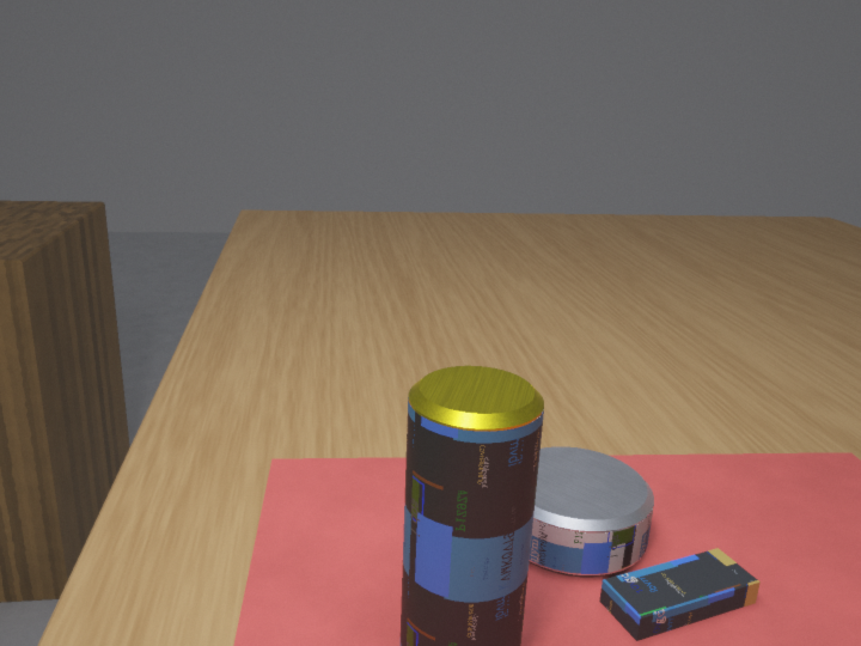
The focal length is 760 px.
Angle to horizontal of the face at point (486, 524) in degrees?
90 deg

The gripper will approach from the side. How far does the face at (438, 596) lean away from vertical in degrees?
0 deg

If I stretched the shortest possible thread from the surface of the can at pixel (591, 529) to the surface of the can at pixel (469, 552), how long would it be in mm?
52 mm

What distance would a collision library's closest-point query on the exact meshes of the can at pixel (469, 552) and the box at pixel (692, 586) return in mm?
56 mm

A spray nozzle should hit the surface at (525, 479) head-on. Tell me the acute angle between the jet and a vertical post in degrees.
90 deg

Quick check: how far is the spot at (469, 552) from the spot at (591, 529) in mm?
119 mm

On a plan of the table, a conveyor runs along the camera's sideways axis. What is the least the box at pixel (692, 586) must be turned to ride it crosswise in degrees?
66 deg

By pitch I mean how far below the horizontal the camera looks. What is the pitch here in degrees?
19 deg

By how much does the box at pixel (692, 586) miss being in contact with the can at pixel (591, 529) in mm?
13 mm

